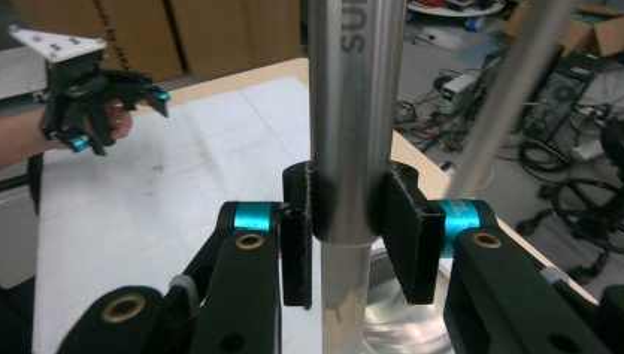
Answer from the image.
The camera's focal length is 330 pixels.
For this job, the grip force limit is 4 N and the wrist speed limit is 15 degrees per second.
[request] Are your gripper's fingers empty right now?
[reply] No, they are holding a metal object.
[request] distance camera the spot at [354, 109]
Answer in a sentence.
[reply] It's 8 centimeters away.
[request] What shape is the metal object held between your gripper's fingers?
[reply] A long cylinder
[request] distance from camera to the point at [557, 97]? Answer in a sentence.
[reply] Its depth is about 145 centimeters.
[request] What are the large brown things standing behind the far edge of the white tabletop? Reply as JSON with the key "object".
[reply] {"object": "cardboard boxes"}
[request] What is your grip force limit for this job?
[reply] The grip force limit is 4 N.
